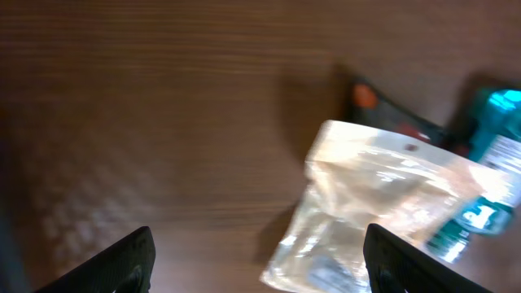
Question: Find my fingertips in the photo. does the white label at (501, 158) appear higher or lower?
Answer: In the photo, the white label at (501, 158) appears higher than the fingertips.

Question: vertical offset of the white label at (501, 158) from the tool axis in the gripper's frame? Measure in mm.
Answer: The gripper should go 41mm down.

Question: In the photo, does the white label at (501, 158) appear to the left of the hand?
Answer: no

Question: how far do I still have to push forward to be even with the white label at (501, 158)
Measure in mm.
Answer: 138mm in the pointing direction.

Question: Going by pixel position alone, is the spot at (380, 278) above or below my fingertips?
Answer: The spot at (380, 278) appears below the fingertips in the image.

